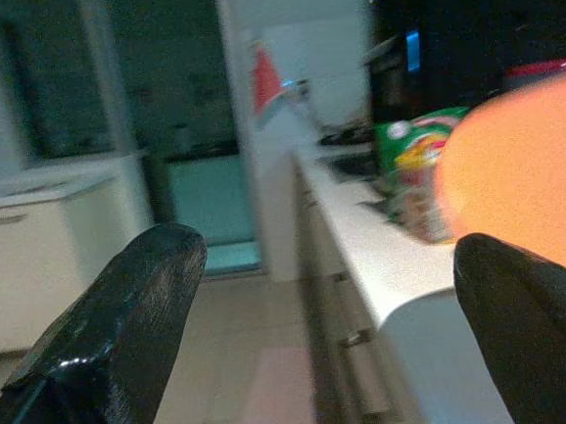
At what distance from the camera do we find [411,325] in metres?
0.35

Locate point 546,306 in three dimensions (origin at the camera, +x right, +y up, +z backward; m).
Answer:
(0.045, -0.016, -0.066)

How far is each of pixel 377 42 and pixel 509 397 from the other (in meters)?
0.86

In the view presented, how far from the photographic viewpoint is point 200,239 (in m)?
0.10

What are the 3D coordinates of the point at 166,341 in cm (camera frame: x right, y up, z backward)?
(-2.3, -2.6, -8.1)

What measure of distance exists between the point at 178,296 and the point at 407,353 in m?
0.28

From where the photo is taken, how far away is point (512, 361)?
2.99 inches

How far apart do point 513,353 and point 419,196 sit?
47.5 cm

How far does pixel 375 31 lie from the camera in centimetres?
80.7

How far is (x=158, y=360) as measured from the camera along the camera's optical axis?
0.250ft

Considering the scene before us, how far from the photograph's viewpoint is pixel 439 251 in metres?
0.50

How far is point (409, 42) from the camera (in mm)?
654

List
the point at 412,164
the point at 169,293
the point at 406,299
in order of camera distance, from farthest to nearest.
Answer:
the point at 412,164 > the point at 406,299 > the point at 169,293

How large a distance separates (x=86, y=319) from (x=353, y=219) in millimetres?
640

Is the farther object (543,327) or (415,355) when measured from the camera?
(415,355)

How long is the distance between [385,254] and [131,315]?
19.10 inches

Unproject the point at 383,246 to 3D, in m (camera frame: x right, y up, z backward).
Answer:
(0.139, -0.048, -0.549)

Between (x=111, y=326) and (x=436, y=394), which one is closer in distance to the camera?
(x=111, y=326)

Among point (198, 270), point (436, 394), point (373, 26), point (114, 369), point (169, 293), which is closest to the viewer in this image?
point (114, 369)

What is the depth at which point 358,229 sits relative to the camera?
0.63 meters

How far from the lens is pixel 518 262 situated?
0.08 m

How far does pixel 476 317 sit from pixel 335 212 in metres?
0.65
